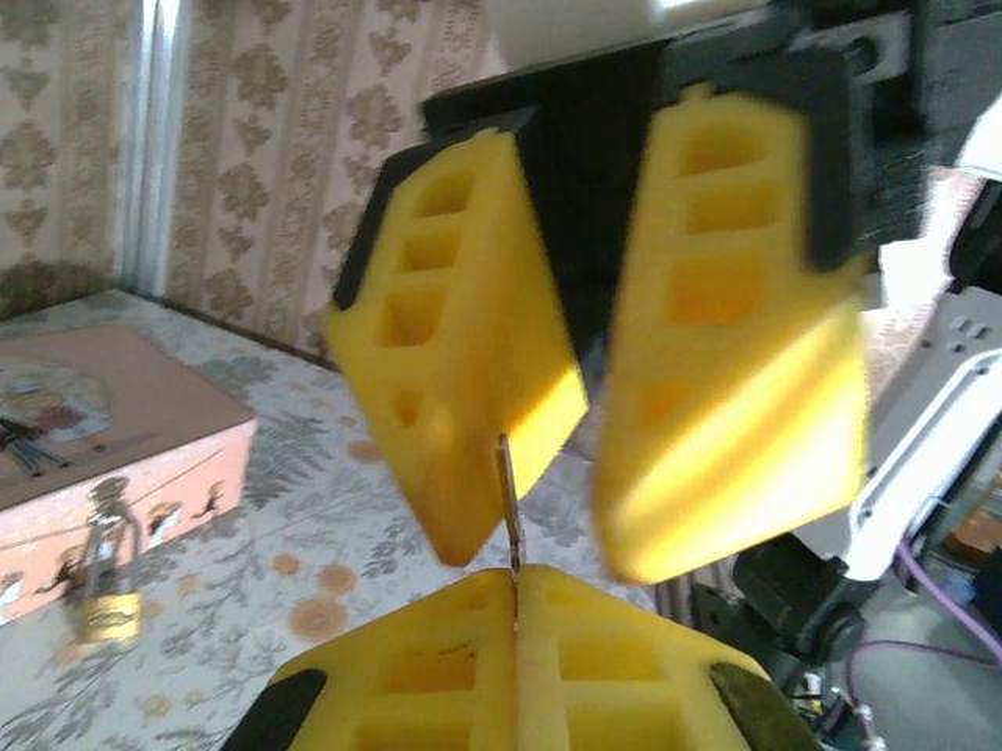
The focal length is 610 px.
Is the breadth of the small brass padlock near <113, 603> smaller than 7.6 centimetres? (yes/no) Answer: yes
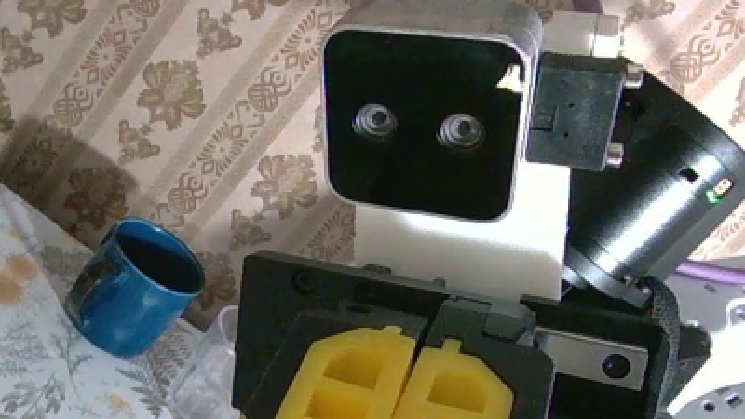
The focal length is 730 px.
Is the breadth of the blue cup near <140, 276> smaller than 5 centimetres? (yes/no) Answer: no
